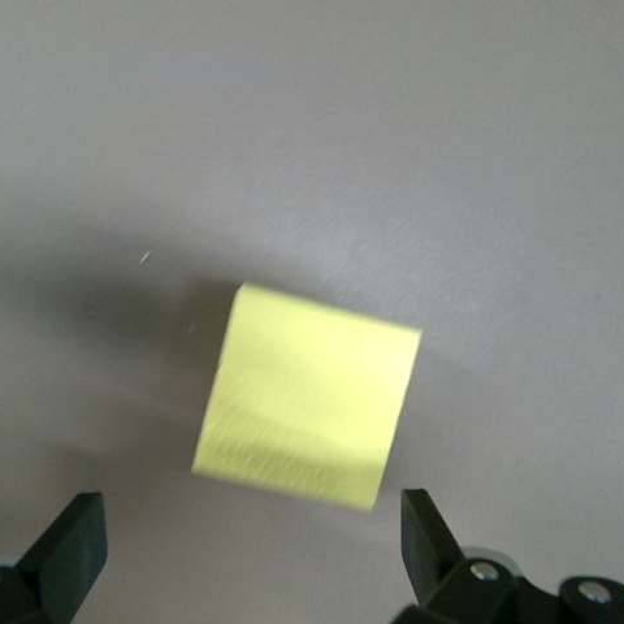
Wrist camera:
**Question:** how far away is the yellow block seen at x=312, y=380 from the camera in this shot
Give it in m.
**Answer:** 0.154 m.

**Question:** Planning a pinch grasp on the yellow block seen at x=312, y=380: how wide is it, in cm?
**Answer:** 5.7 cm.

